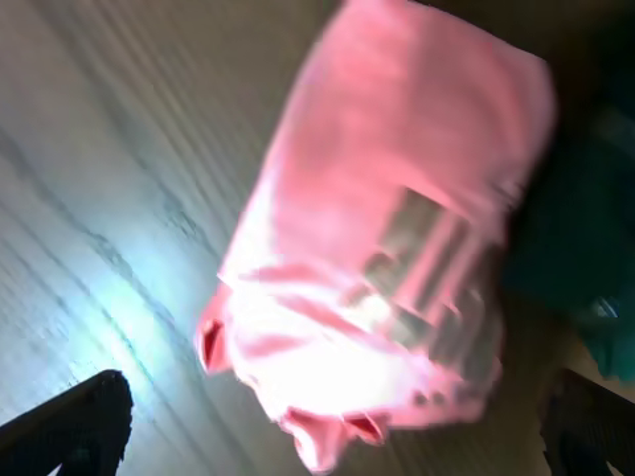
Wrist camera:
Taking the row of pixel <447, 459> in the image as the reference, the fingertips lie above it.
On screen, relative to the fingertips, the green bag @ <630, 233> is higher.
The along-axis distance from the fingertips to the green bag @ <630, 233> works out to 11.1 centimetres.
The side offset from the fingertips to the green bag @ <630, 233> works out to 14.4 centimetres right.
